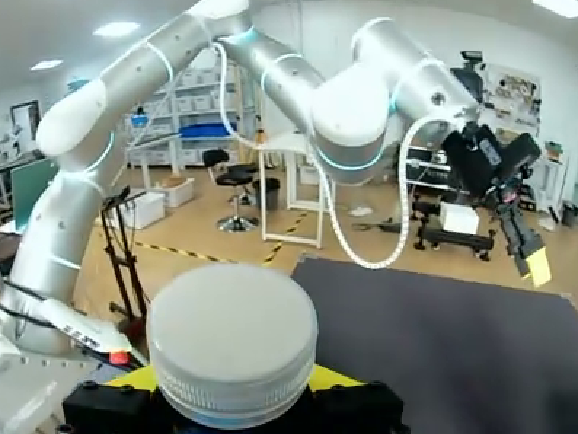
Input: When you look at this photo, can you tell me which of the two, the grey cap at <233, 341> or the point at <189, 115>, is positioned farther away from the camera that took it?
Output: point at <189, 115>
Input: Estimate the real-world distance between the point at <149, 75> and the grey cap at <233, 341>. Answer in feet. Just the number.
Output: 1.7
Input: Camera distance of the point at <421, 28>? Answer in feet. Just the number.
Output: 10.6
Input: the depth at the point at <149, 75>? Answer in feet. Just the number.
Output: 1.4
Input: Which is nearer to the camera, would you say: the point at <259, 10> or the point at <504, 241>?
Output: point at <504, 241>
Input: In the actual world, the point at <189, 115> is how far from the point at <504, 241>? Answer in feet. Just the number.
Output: 14.2
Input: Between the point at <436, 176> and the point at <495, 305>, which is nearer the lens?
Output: point at <495, 305>
